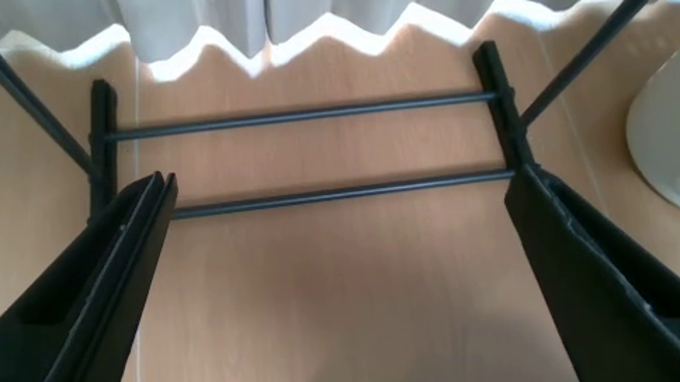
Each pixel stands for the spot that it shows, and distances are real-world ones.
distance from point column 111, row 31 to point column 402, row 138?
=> about 61.5 cm
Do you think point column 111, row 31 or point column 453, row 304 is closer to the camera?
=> point column 453, row 304
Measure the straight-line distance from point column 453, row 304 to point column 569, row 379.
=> about 20.8 cm
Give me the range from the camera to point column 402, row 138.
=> about 89.6 cm
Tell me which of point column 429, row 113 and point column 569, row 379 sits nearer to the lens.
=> point column 569, row 379
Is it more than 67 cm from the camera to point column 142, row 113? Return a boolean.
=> true
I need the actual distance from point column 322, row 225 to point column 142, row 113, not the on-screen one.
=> about 41.5 cm
